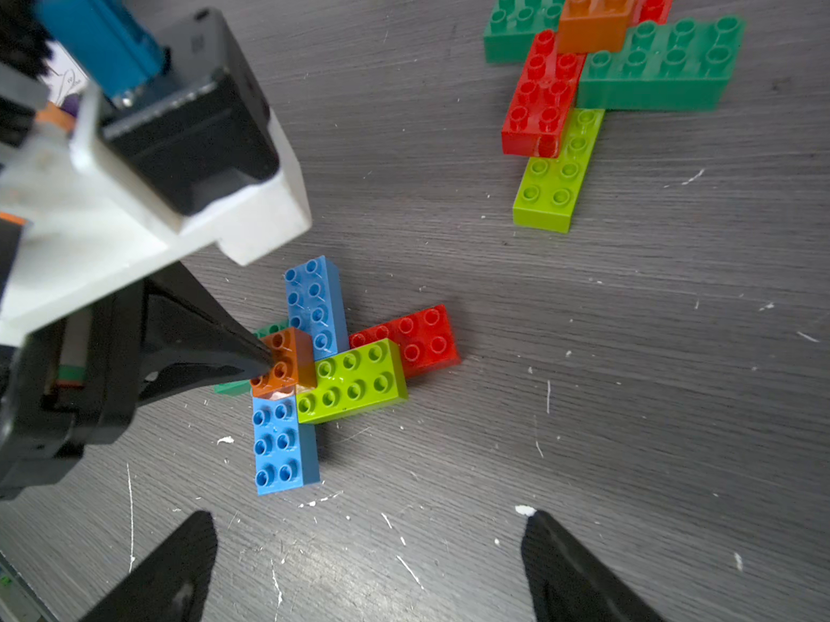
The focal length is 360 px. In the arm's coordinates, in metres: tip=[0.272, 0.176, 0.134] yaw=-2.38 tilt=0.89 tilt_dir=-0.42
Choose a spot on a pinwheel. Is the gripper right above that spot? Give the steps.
Pinwheel: pixel (353, 382)
Going straight down, the gripper lands at: (469, 491)
Error right in the picture ≈ -0.049 m
Error up in the picture ≈ 0.052 m
Picture right, in the arm's axes = (cos(yaw), sin(yaw)) = (cos(-2.38), sin(-2.38)) = (-0.724, -0.690)
Picture up, in the arm's axes = (-sin(yaw), cos(yaw)) = (0.690, -0.724)
Move = error right × picture right + error up × picture up = -0.049 × (-0.724, -0.690) + 0.052 × (0.690, -0.724) = (0.071, -0.004) m
Target = tip + move = (0.272, 0.176) + (0.071, -0.004) = (0.343, 0.172) m
Distance to move = √(0.071² + (-0.004)²) = 0.071 m
Lined up (within 0.02 m)? 0.071 ≥ 0.02, so no
